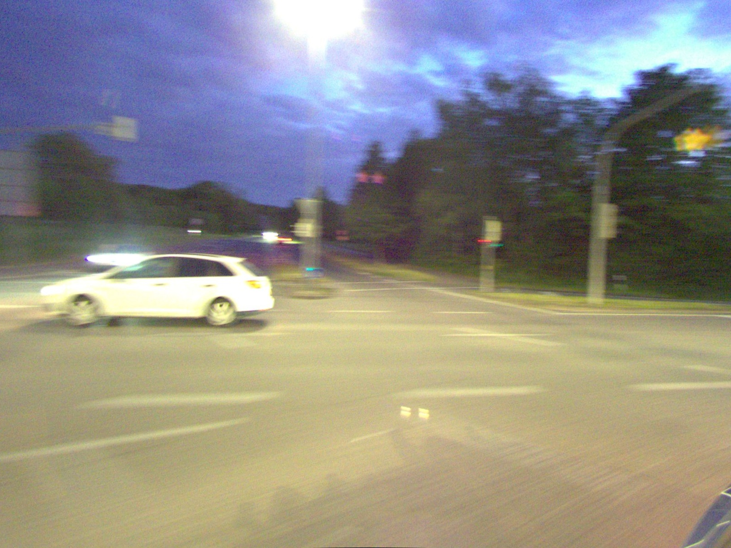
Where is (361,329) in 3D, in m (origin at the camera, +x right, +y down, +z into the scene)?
(-0.08, 1.08, 9.14)

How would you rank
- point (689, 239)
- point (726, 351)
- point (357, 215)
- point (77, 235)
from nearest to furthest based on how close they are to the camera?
point (726, 351), point (689, 239), point (357, 215), point (77, 235)

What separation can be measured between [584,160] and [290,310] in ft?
70.3

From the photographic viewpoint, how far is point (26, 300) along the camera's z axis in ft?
40.3

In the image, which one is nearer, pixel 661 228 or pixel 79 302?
pixel 79 302

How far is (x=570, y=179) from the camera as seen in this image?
107 feet

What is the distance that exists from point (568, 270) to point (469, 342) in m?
23.4

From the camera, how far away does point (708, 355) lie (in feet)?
25.1

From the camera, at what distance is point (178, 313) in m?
8.81

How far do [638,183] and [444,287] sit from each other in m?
14.4

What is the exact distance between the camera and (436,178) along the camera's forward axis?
33865 millimetres

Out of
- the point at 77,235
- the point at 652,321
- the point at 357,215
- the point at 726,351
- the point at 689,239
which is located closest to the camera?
the point at 726,351

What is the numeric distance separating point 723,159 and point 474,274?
598 inches

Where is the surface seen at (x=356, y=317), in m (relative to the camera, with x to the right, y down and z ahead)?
(-0.21, 1.01, 10.97)

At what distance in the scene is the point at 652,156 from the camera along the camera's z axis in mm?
24683

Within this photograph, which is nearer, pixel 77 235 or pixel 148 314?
pixel 148 314

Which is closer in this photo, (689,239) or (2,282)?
(2,282)

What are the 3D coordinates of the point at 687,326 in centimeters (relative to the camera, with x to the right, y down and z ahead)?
(804, 125, 1121)

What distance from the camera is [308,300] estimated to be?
1507cm

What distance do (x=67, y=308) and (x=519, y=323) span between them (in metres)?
9.54

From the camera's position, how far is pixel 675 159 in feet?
78.2

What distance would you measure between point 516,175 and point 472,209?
12.2ft

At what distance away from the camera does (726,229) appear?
26728mm
